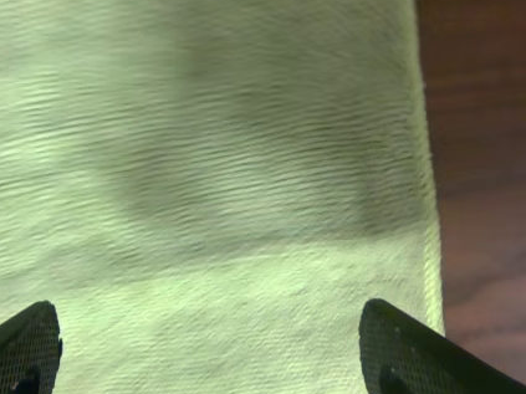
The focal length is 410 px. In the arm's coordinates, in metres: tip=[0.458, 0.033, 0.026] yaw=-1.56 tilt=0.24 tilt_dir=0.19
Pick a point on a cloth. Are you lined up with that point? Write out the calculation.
Cloth: pixel (117, 134)
Spot straight below the gripper: (209, 270)
Error right in the picture ≈ -0.028 m
Error up in the picture ≈ 0.043 m
Picture right, in the arm's axes = (cos(yaw), sin(yaw)) = (cos(-1.56), sin(-1.56)) = (0.011, -1.000)
Picture up, in the arm's axes = (-sin(yaw), cos(yaw)) = (1.000, 0.011)
Move = error right · picture right + error up · picture up = -0.028 · (0.011, -1.000) + 0.043 · (1.000, 0.011) = (0.043, 0.028) m
Target = tip + move = (0.458, 0.033) + (0.043, 0.028) = (0.501, 0.061) m
Length of the move = √(0.043² + 0.028²) = 0.051 m
Lined up (within 0.02 m)? 0.051 ≥ 0.02, so no
